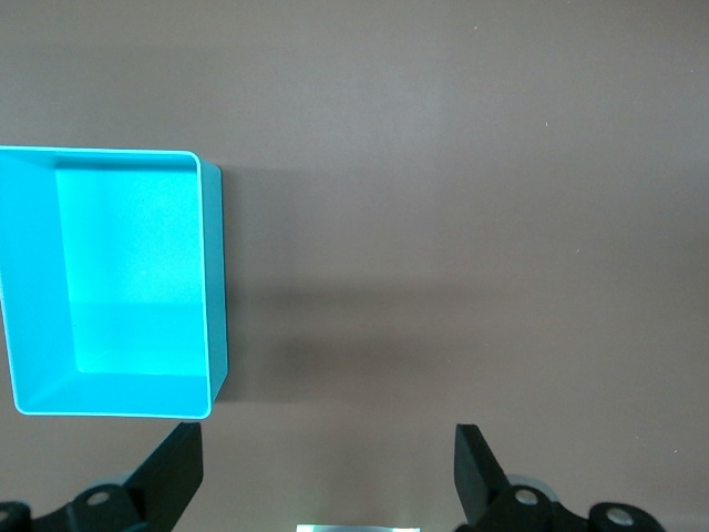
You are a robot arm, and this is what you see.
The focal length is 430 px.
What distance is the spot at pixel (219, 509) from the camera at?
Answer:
65.9 cm
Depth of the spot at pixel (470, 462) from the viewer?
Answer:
12.8 cm
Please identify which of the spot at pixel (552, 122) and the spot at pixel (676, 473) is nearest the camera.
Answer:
the spot at pixel (552, 122)
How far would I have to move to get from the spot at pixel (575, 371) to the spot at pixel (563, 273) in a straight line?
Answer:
14.8 cm
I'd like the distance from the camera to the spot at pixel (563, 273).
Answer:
58.6 cm
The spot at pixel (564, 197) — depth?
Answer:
56.7 cm
